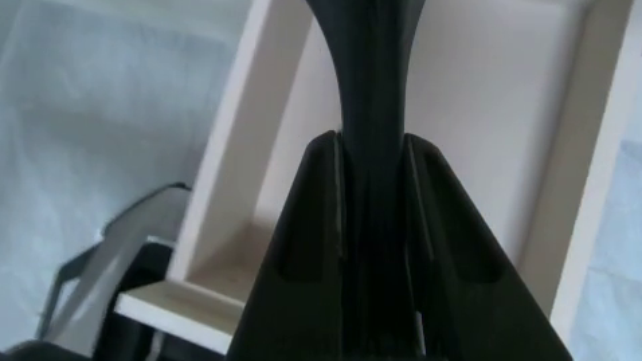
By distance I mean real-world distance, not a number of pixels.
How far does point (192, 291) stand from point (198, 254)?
0.040 metres

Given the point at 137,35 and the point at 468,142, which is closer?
the point at 468,142

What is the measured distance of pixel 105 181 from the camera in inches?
40.12

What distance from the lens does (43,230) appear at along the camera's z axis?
1060 millimetres

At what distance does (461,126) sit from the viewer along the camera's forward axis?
1.763 feet

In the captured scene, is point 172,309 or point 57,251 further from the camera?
point 57,251

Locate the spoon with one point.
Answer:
[361,12]

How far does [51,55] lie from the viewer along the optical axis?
1055 mm

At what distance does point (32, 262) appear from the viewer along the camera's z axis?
1.066 meters

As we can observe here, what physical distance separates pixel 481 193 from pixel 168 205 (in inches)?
19.05

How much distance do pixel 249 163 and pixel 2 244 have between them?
904mm

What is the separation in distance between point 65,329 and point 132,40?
2.047ft

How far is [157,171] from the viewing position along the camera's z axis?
983mm

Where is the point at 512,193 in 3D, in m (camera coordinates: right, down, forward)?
(0.230, 0.016, 0.518)

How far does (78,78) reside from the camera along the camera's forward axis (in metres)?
1.039

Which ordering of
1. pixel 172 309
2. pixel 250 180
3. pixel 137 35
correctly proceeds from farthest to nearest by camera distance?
pixel 137 35
pixel 250 180
pixel 172 309

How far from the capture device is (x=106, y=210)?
3.338 ft

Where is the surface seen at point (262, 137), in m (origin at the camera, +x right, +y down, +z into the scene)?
(-0.069, -0.053, 0.531)
